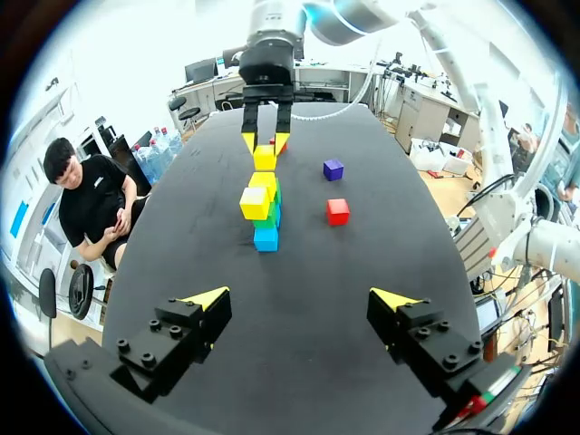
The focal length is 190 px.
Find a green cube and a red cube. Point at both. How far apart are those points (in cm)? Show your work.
Green cube: at (270, 221), depth: about 26.2 cm
Red cube: at (337, 207), depth: about 29.5 cm
Offset across the image: about 10.2 cm
Depth offset = 29.5 - 26.2 = 3.3 cm
Straight-line distance = sqrt(offset across the image^2 + depth offset^2) = sqrt(10.2^2 + 3.3^2) = 10.7 cm
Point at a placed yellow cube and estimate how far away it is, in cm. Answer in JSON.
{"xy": [265, 158], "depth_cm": 27.2}
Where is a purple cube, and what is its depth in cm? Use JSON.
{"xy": [333, 167], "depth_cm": 36.0}
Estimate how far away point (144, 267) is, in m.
0.265
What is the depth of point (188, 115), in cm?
184.2
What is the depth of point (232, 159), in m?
0.448
